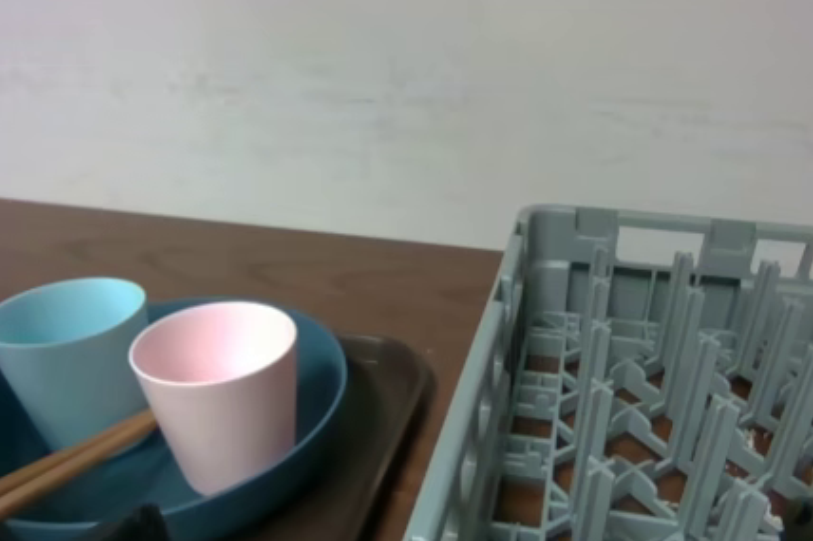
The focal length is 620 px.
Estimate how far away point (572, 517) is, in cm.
30.3
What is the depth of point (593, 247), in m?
0.457
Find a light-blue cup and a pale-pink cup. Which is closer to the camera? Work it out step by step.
Light-blue cup: pixel (56, 367), depth ≈ 29.1 cm
Pale-pink cup: pixel (215, 354), depth ≈ 32.5 cm
Depths: 29.1 < 32.5
Answer: light-blue cup
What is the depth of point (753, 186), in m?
0.545
